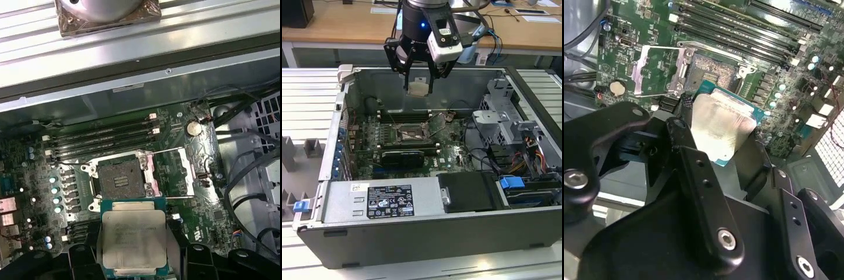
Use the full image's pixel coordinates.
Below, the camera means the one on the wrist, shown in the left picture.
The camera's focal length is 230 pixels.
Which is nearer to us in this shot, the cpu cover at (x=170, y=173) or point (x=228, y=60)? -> Point (x=228, y=60)
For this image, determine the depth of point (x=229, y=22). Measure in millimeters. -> 370 millimeters
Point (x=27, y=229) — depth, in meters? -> 0.30 meters
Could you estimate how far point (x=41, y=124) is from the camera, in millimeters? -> 290 millimeters
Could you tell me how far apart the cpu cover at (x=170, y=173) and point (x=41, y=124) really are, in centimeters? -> 19 centimeters
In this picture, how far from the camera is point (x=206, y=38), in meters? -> 0.36 meters
